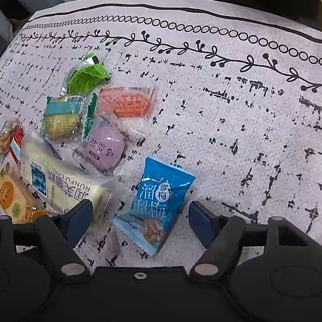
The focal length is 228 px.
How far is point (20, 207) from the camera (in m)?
0.20
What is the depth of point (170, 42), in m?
0.23
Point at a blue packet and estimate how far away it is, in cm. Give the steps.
Pixel: (156, 201)
Edges: (135, 194), (176, 217)
Size in the image = sqrt((176 - 135)**2 + (217 - 194)**2) = 47 px
Actual size ~ 3.4 cm
Depth = focal length * actual size / size in the image = 228 * 3.4 / 47 = 16.5 cm
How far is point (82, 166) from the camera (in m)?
0.21
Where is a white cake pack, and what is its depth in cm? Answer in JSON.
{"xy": [64, 180], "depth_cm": 18.0}
